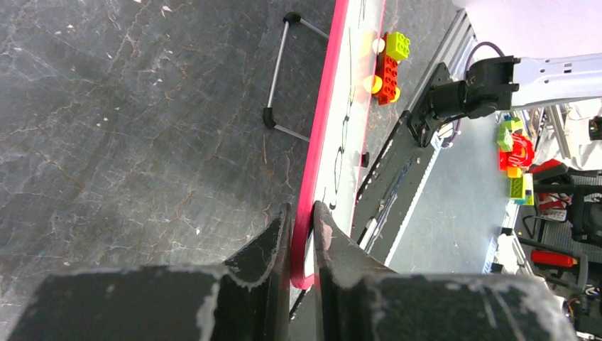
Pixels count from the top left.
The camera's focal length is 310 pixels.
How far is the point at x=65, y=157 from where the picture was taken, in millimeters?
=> 245 mm
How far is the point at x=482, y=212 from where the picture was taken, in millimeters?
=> 753 mm
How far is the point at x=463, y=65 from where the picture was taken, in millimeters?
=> 717 mm
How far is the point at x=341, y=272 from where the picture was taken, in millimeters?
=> 72 mm
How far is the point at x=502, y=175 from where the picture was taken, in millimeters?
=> 851 mm
